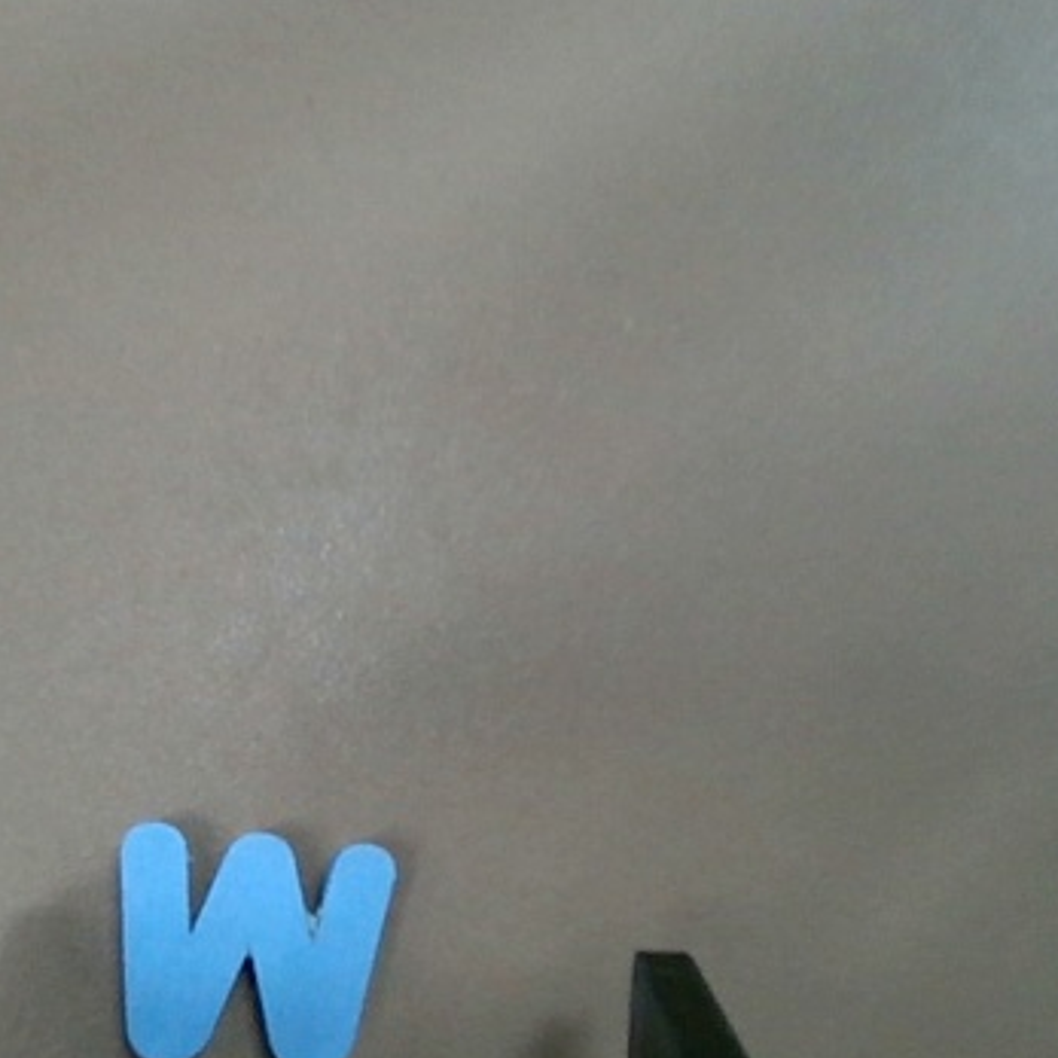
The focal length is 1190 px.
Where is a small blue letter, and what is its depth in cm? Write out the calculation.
Pixel: (254, 946)
Endpoints: (119, 942), (374, 968)
Apparent span = sqrt((374 - 119)^2 + (968 - 942)^2) = 256 px
Real span: about 3.5 cm
Depth = focal length * real span / apparent span = 1190 * 3.5 / 256 = 16.3 cm
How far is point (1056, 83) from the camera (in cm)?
23.9
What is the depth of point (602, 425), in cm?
20.0
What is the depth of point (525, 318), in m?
0.204
